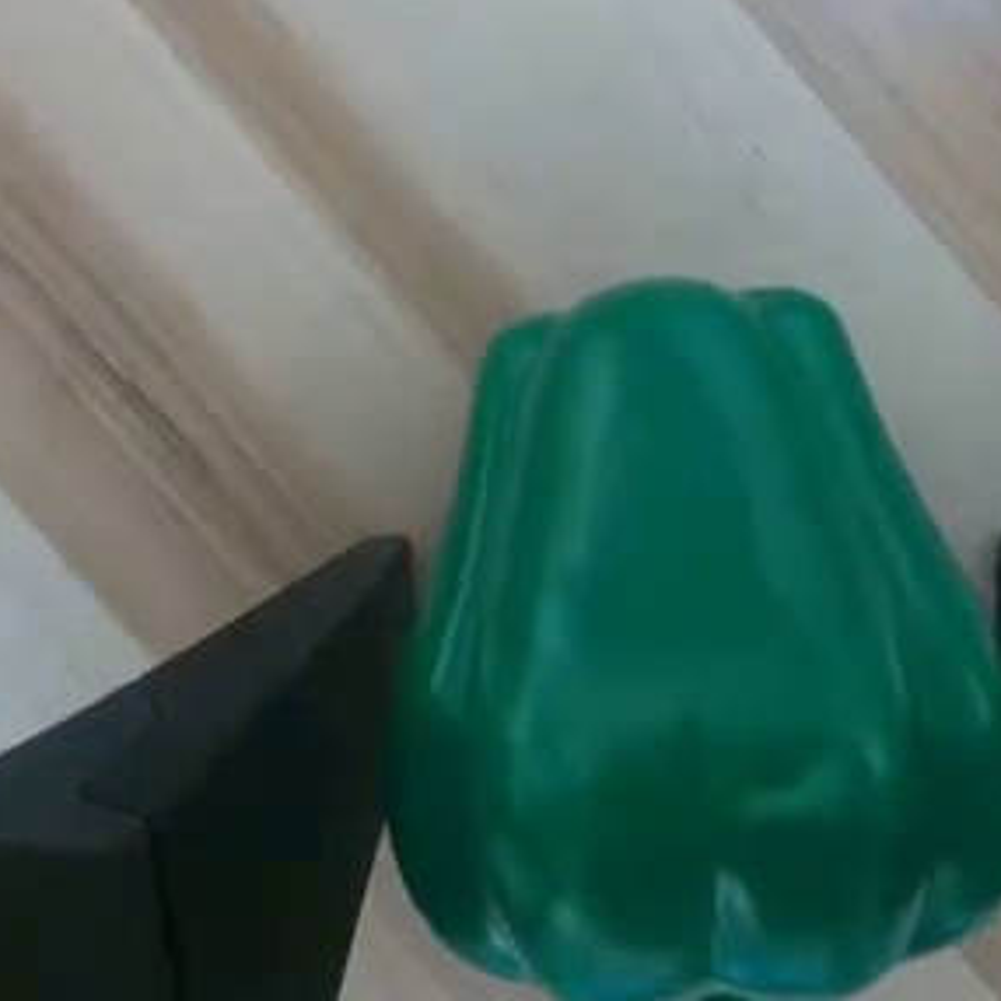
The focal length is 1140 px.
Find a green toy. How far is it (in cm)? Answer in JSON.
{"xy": [719, 785], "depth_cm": 7.5}
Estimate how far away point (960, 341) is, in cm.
10.2
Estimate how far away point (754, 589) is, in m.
0.077
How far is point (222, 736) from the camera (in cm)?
6.7
